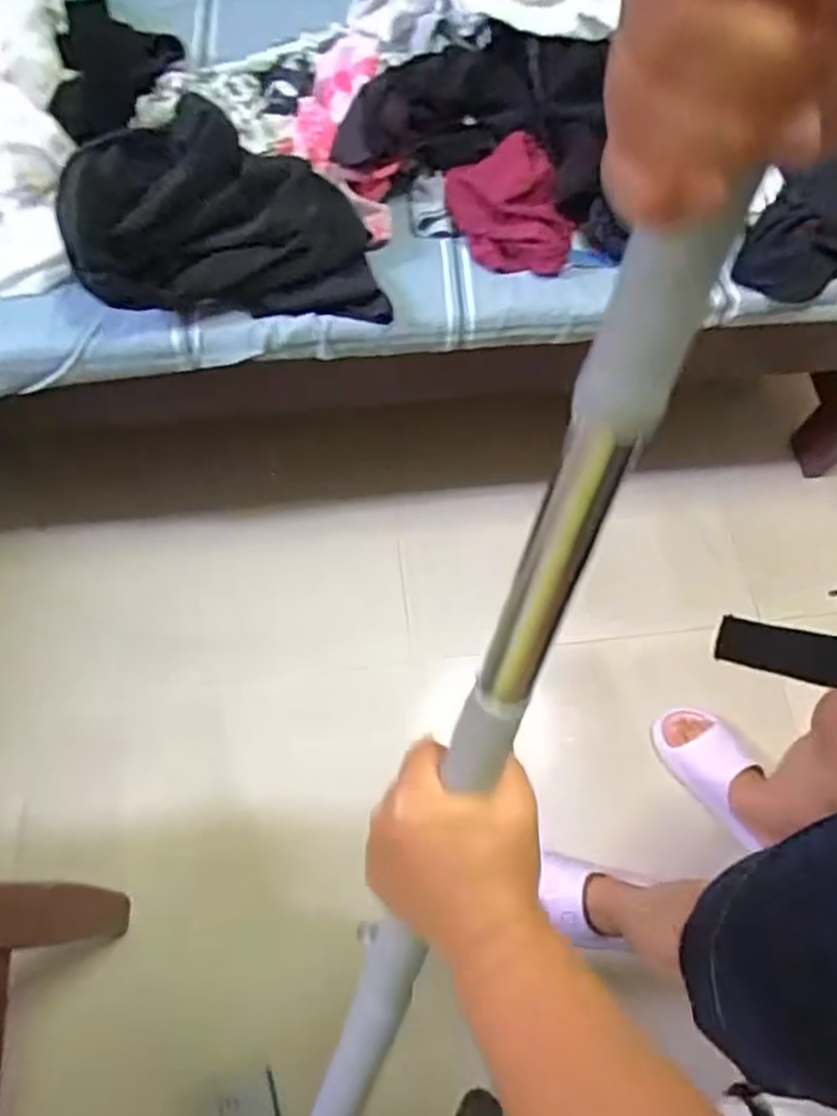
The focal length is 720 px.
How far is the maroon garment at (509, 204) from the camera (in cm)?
89.1
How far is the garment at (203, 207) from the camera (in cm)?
82.9
